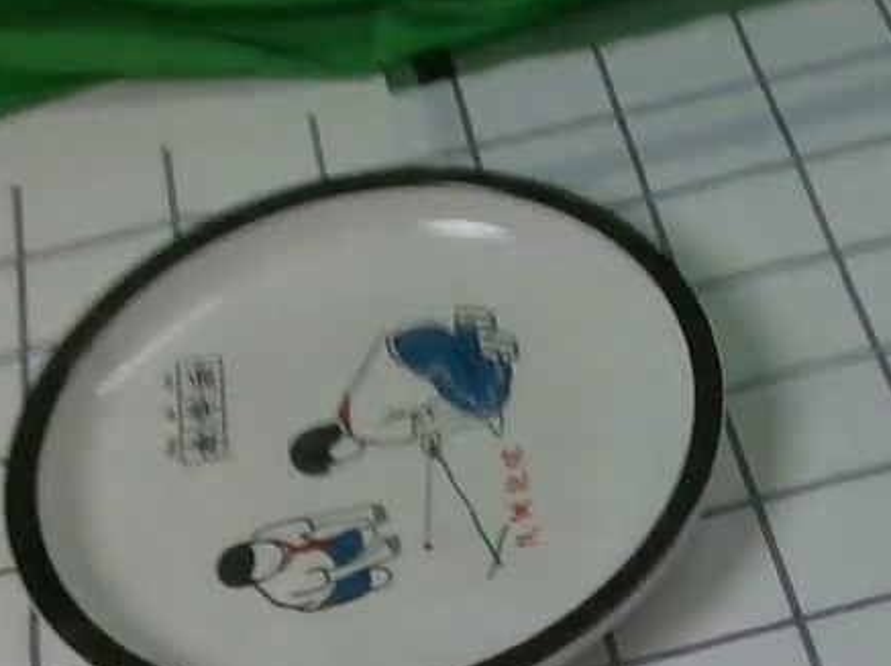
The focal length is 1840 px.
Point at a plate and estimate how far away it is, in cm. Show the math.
Pixel: (372, 428)
Opposite edges: (21, 568), (711, 338)
Size in pixels = sqrt((711 - 21)^2 + (568 - 338)^2) = 727 px
Physical size ≈ 18.8 cm
Distance from the camera = focal length * physical size / size in pixels = 1840 * 18.8 / 727 = 47.6 cm
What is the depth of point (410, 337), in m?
0.532
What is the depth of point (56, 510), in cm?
48.7
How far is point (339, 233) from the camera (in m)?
0.552
